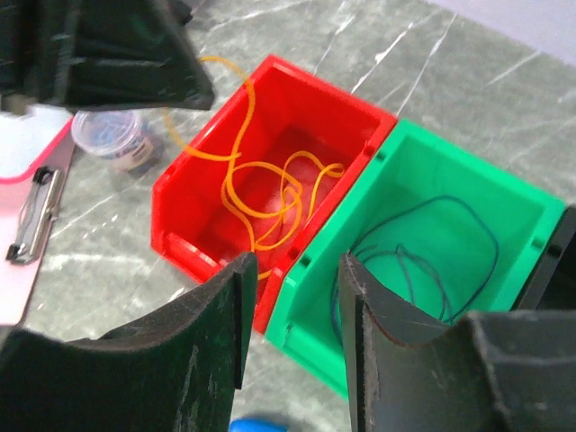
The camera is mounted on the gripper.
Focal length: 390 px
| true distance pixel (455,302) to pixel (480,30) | 282mm |
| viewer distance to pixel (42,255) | 374mm |
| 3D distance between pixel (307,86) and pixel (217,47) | 182mm |
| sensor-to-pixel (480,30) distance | 385mm |
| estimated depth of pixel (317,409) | 288mm |
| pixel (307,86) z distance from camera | 302mm |
